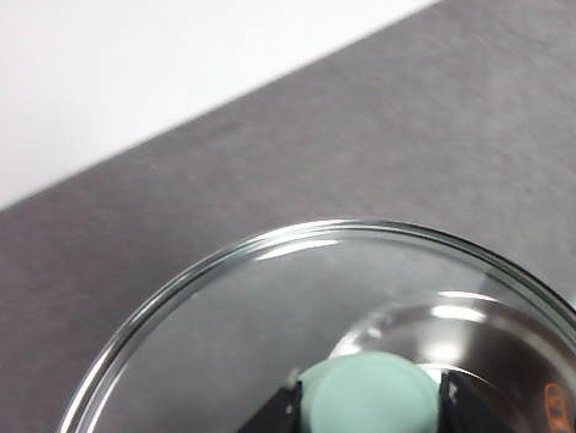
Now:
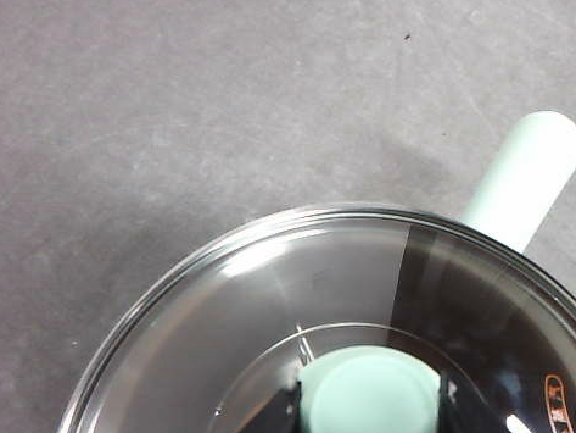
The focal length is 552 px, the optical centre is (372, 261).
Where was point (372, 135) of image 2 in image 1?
hidden
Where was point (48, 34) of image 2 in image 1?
[288, 129]
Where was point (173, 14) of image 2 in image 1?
[371, 136]
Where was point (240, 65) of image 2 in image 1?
[408, 181]
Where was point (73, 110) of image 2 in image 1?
[295, 184]
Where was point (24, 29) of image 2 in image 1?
[274, 122]
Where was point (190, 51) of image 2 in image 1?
[377, 164]
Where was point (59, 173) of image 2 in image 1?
[277, 222]
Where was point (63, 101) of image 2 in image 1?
[290, 176]
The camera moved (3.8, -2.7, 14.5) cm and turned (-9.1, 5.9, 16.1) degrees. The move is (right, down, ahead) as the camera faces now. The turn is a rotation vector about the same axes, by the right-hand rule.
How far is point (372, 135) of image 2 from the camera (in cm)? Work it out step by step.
Match in image 1: hidden, so can't triangulate
Depth: about 37.1 cm
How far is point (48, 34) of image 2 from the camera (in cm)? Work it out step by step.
Match in image 1: (288, 129)
Lens distortion: small
With the camera's turn undone = (288, 129) rotated by (9.1, -5.9, -16.1) degrees = (175, 68)
Disparity in x = 175 - 48 = 127 px
Pixels from centre = 175 - 372 = -197 px
Depth = (focal length * move right - pixels from centre * move ahead) / disparity = (552 * 3.8 - (-197) * 14.5) / 127 = (2097.6 - (-2856.5)) / 127 = 4954.1 / 127 = 39.0 cm
